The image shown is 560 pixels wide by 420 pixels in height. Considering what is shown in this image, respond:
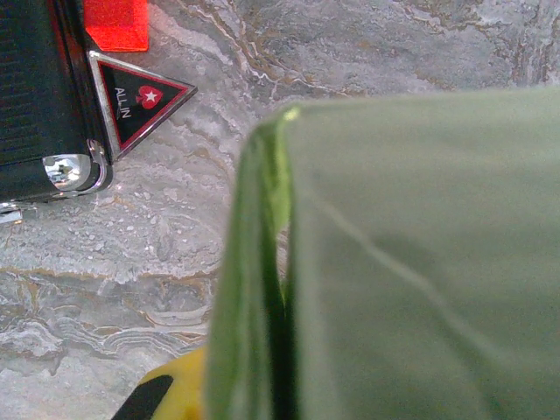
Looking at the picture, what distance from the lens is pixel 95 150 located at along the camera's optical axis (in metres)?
0.184

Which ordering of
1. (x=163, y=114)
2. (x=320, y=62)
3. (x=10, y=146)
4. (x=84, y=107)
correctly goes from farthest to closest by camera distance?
1. (x=320, y=62)
2. (x=163, y=114)
3. (x=84, y=107)
4. (x=10, y=146)

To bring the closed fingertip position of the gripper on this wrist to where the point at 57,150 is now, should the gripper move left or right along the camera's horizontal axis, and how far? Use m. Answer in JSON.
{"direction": "left", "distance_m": 0.108}

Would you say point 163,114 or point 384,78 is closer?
point 163,114

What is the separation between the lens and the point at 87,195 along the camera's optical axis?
22.2cm

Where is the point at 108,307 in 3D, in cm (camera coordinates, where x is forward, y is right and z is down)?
(22.4, -11.6, 6.4)

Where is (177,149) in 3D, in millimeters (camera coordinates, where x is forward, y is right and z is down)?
(231, -72, -41)

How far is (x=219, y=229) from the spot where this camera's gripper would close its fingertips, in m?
0.150

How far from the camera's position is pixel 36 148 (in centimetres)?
15.7

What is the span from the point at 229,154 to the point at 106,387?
0.175m

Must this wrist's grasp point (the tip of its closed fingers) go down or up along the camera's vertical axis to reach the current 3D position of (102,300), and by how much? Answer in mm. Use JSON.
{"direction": "down", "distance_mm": 24}

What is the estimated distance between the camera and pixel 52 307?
0.720 ft

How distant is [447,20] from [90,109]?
0.259 metres

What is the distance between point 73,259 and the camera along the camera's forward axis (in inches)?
8.71

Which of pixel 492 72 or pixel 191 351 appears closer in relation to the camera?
pixel 191 351

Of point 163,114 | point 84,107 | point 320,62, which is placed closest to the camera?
point 84,107

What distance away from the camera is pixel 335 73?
0.808ft

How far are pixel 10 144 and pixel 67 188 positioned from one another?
30mm

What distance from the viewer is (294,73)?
24.2 cm

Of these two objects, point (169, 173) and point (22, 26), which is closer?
point (22, 26)

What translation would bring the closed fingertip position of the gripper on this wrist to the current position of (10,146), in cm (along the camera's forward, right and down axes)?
(6.2, -12.6, -6.4)

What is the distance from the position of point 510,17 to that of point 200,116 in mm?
253

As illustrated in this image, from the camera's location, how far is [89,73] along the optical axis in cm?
20.9

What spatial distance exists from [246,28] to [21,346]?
0.257 m

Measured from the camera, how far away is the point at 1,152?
155mm

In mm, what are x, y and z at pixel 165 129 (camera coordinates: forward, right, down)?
(229, -79, -54)

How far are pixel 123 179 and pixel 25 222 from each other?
0.217 ft
